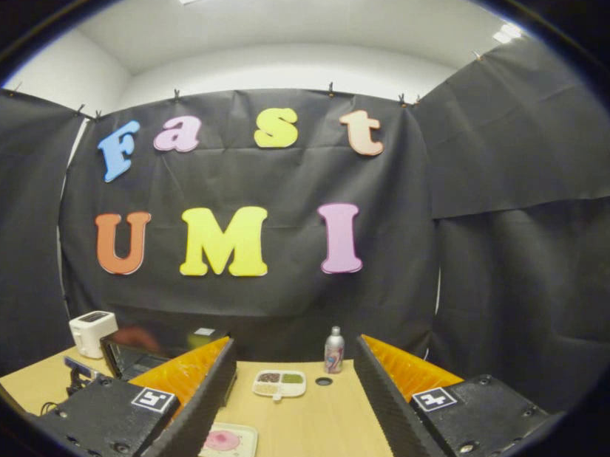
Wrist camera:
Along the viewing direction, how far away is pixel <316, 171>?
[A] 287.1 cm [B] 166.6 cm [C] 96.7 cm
[C]
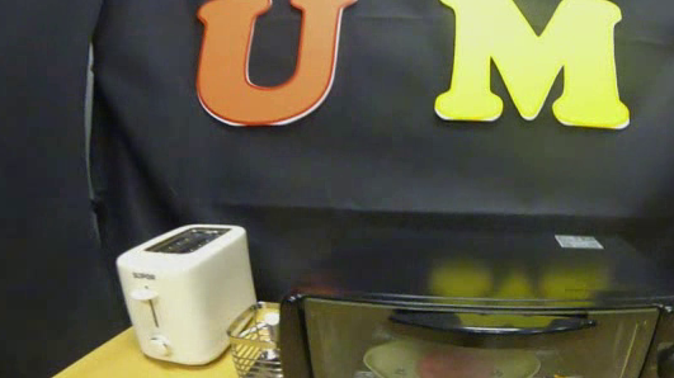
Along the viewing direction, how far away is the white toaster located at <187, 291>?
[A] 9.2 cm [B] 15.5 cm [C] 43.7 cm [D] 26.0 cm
[C]
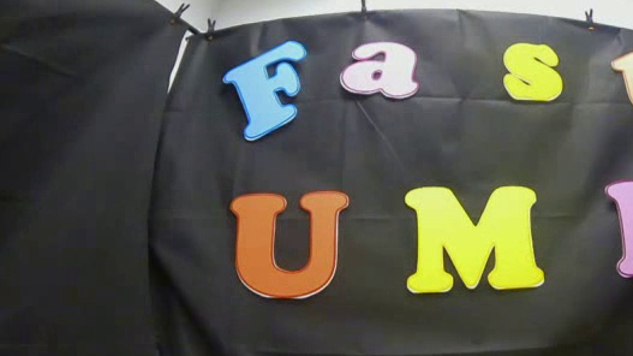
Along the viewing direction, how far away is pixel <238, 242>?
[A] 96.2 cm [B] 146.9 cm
[A]
